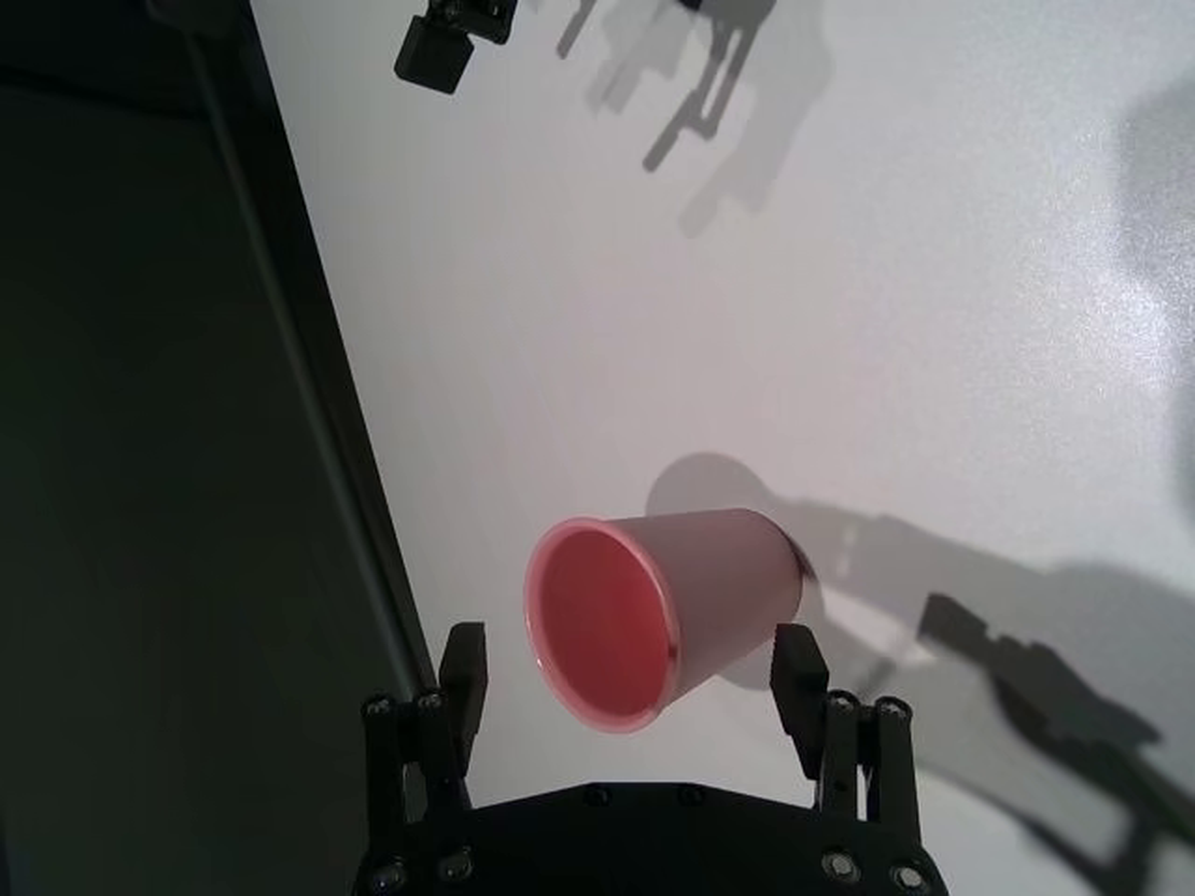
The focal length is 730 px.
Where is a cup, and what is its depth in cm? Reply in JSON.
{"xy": [678, 615], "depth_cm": 20.6}
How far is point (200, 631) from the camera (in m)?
0.813
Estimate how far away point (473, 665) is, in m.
0.165
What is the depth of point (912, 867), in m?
0.099
